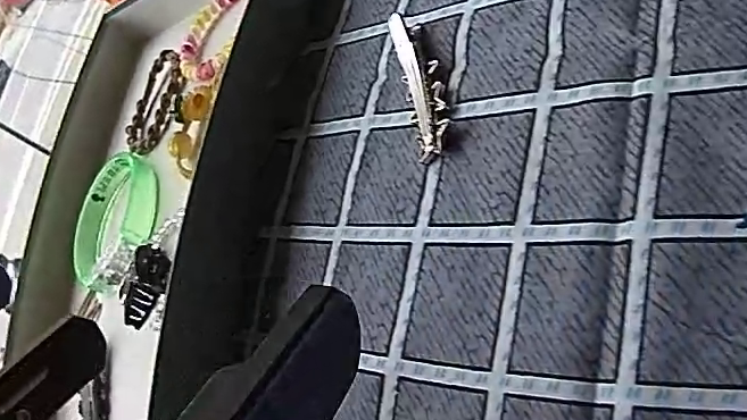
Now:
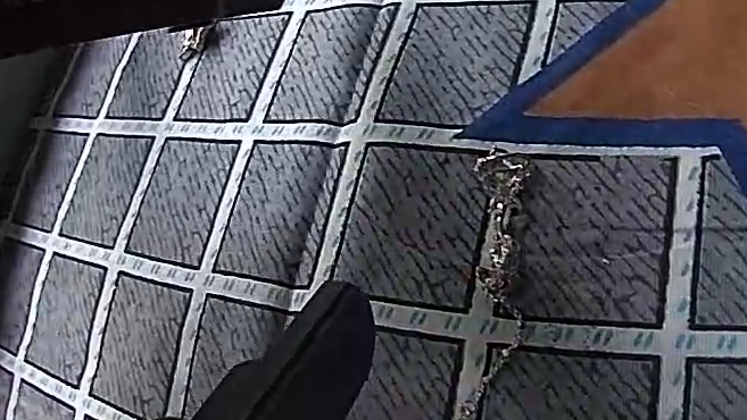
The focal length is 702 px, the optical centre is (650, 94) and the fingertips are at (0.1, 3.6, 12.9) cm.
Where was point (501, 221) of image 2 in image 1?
out of view
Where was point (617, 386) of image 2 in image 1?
out of view
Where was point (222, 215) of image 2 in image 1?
[506, 317]
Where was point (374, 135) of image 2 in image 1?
[657, 231]
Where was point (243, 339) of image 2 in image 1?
out of view
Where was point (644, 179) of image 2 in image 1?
out of view
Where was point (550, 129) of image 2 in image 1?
out of view
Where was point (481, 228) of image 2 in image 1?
out of view
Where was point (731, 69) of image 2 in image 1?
out of view
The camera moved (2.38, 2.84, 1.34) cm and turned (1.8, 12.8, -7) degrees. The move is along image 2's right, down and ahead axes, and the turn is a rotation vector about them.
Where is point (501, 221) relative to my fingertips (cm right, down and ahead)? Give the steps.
Same point in image 1: out of view, so can't triangulate
Depth: about 14.1 cm
Right of the camera = (x - centre x) * depth / focal length = (501 - 650) * 14.1 / 702 = -3.0 cm
Down from the camera = (y - centre y) * depth / focal length = (221 - 94) * 14.1 / 702 = 2.6 cm
From the fingertips = (right, down, depth) - fingertips = (-3.0, 2.6, 14.1) - (0.1, 3.6, 12.9) = (-3.1, -1.0, 1.2) cm
Would closing now pinch that exact spot? maybe
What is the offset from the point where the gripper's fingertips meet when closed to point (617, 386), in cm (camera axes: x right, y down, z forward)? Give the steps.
Same point in image 1: out of view, so can't triangulate
Depth: about 12.3 cm
Right of the camera: about -0.6 cm
Down from the camera: about 5.5 cm
From the fingertips = (right, down, depth) - fingertips = (-0.6, 5.5, 12.3) - (0.1, 3.6, 12.9) = (-0.7, 1.9, -0.6) cm
Would closing now pinch that exact spot? maybe
